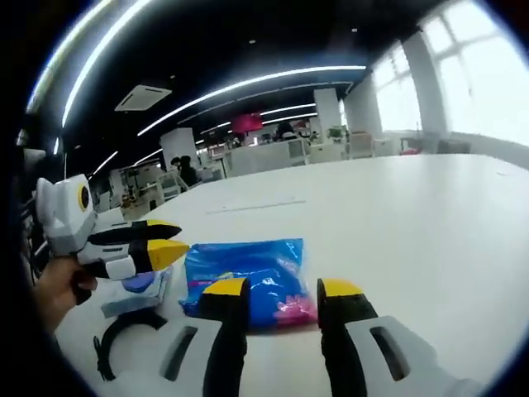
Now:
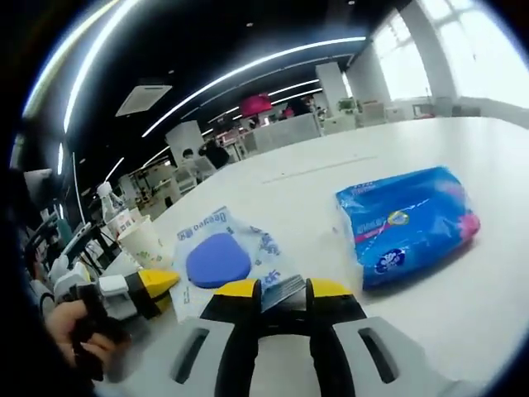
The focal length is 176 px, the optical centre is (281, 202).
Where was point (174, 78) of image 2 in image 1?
[175, 83]
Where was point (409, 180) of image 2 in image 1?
[243, 249]
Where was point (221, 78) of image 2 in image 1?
[220, 91]
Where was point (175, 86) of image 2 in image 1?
[175, 91]
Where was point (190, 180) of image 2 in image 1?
[174, 188]
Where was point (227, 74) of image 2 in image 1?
[226, 87]
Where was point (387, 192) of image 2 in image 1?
[219, 255]
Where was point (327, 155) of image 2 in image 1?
[271, 192]
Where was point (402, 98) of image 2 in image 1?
[393, 130]
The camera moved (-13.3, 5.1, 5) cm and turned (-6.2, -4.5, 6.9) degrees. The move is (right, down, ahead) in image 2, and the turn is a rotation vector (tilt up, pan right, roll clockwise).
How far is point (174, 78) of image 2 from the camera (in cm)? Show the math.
In image 1: (175, 83)
Lens distortion: too large to triangulate
Depth ≈ 229.7 cm
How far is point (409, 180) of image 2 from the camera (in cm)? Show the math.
In image 1: (243, 249)
Lens distortion: too large to triangulate
Depth ≈ 12.5 cm
